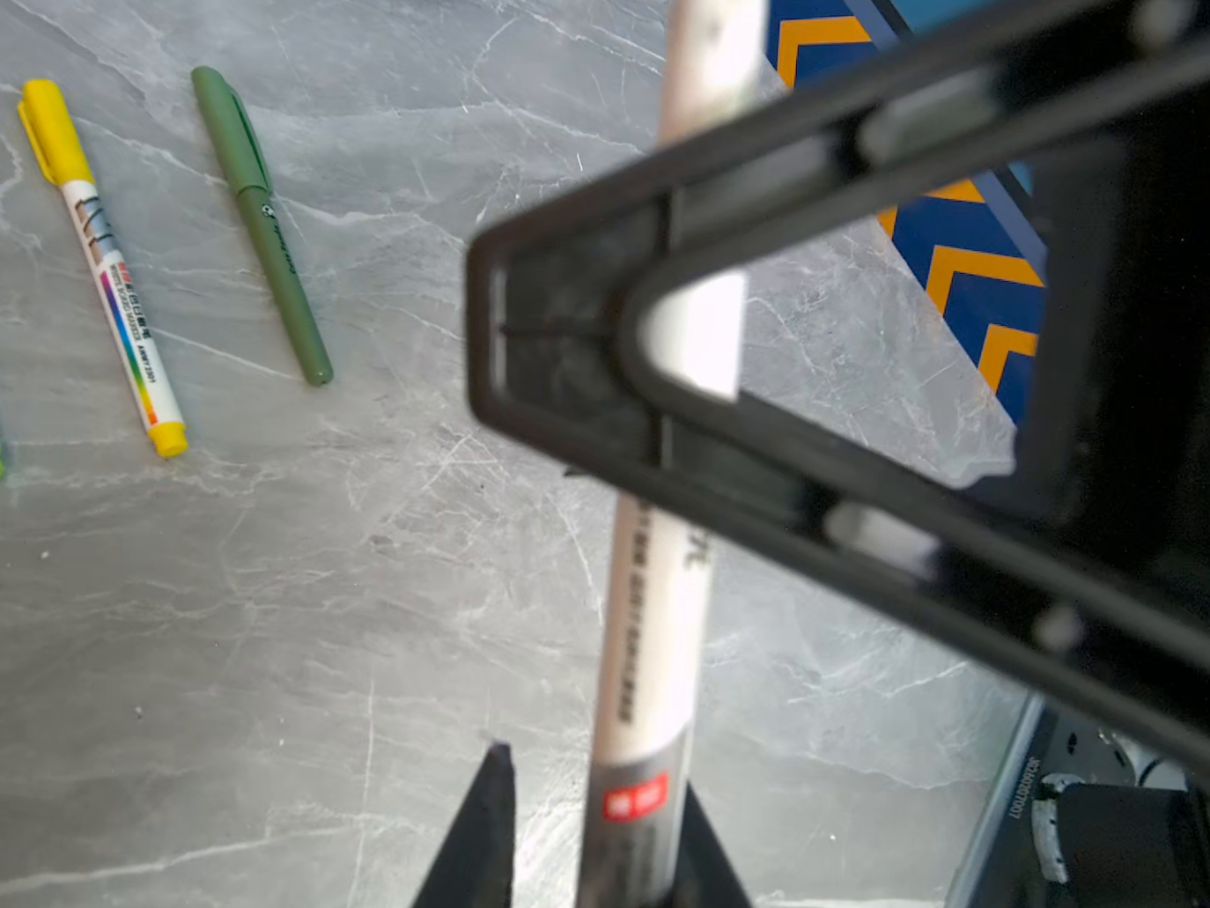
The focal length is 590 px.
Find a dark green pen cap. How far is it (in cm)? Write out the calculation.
Location: (222, 108)
Opposite edges: (207, 67), (251, 186)
Size in pixels = sqrt((251 - 207)^2 + (186 - 67)^2) = 127 px
Actual size: about 5.5 cm
Depth = focal length * actual size / size in pixels = 590 * 5.5 / 127 = 25.6 cm
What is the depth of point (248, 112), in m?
0.26
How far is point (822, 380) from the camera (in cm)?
38.4
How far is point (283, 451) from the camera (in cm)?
21.7
